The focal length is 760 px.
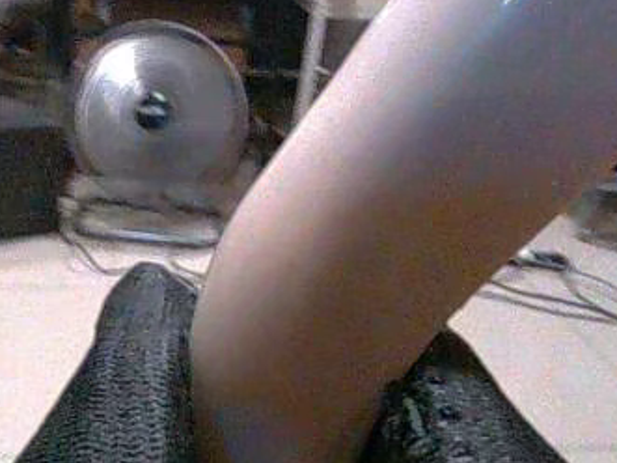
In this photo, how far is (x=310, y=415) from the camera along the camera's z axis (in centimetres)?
6.8

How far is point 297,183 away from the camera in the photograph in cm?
6.8

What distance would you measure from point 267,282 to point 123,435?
1.8cm

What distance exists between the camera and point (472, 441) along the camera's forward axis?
0.066 meters

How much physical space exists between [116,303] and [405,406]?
3.5 cm

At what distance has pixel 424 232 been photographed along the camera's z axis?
0.064 metres

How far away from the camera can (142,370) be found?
0.067m

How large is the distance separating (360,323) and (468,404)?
0.55 inches

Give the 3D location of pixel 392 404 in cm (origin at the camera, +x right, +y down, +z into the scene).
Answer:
(0.7, 1.6, 7.0)

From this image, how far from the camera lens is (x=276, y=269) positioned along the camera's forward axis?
0.218ft

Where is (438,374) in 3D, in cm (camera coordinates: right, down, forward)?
(1.2, 1.3, 7.3)

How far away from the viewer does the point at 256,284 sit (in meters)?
0.068

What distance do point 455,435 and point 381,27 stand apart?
3.6cm

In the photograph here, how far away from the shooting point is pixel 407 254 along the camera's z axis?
64mm

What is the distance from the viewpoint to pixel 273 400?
68 millimetres

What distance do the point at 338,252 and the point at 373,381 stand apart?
0.041 feet

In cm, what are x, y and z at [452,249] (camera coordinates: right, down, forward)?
(1.2, 0.2, 6.5)
